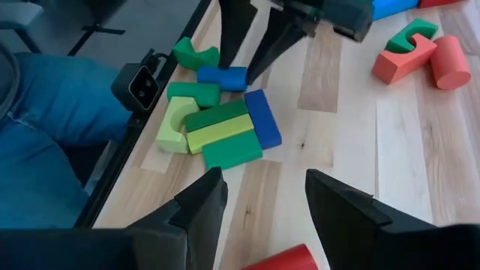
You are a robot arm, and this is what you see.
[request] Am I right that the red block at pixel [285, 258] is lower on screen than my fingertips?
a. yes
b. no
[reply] a. yes
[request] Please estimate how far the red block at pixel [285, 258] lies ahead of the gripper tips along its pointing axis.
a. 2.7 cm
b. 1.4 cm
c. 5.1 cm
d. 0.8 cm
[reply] c. 5.1 cm
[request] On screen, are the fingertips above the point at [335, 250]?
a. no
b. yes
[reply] b. yes
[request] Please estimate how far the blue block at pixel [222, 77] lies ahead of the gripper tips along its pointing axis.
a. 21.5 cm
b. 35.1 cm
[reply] a. 21.5 cm
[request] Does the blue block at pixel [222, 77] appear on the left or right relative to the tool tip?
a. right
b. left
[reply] b. left
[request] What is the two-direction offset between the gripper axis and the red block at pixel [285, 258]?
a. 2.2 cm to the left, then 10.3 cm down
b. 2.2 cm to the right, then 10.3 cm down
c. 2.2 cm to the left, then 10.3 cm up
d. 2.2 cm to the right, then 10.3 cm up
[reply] b. 2.2 cm to the right, then 10.3 cm down
